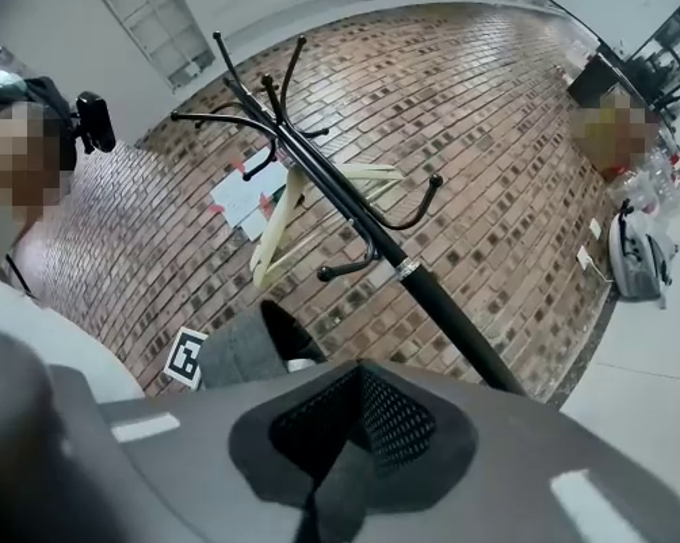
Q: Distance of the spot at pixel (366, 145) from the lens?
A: 68.4 cm.
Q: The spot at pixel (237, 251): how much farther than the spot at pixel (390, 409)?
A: 60.9 cm.
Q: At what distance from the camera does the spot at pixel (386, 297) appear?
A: 62.4 cm.
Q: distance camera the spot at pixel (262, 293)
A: 66.4 cm.
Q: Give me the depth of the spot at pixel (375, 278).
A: 63.3 cm.
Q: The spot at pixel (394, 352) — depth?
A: 60.6 cm.
